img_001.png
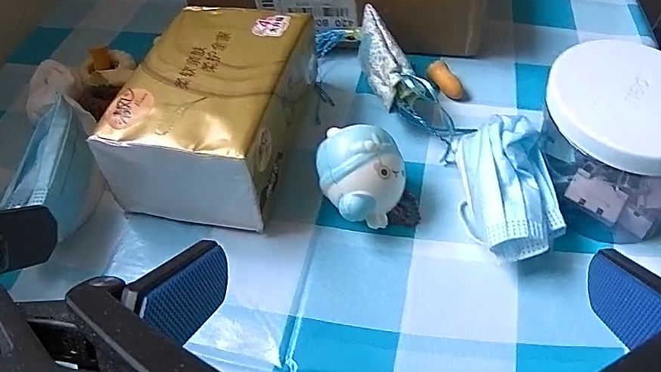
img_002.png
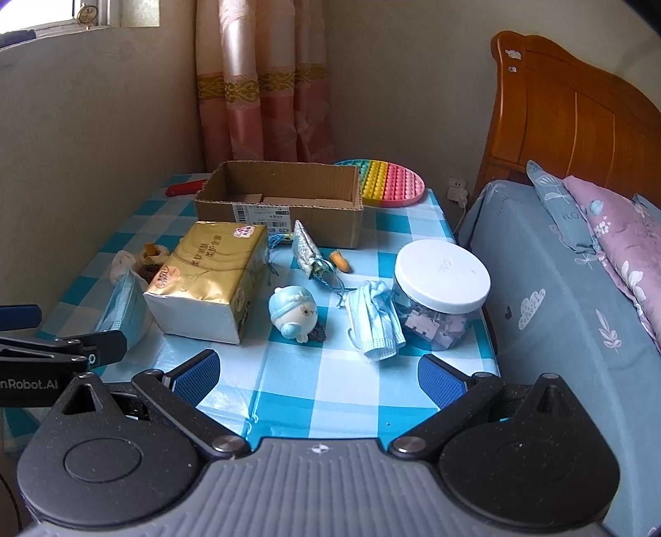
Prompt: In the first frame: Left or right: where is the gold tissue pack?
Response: Left

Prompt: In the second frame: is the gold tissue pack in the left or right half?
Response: Left

